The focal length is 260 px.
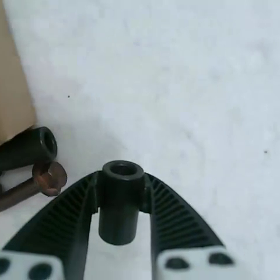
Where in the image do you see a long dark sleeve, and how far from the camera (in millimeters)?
(19, 151), 127 millimeters

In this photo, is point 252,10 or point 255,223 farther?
point 255,223

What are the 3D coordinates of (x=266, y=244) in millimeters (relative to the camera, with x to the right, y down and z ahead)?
(75, 62, 159)

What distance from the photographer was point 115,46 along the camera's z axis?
125 mm

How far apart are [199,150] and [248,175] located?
0.03 m

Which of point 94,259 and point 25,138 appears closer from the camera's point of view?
point 25,138

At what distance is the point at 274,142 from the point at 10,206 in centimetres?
14.8

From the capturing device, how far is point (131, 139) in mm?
140

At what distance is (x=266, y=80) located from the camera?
128mm

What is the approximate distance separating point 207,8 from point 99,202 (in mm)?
100

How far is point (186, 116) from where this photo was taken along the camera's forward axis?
135 mm

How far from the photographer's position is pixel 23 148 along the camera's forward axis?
0.13 m

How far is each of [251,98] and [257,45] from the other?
0.02m

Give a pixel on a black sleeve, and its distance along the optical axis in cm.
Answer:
(119,204), 11.6 cm

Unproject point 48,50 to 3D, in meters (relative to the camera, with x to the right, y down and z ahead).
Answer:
(-0.044, -0.043, 0.126)

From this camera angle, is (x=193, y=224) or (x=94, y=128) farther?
(x=94, y=128)

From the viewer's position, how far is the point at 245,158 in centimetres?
14.2

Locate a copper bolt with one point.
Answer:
(48, 176)

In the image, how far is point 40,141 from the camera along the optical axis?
127mm

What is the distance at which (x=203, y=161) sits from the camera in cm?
14.3
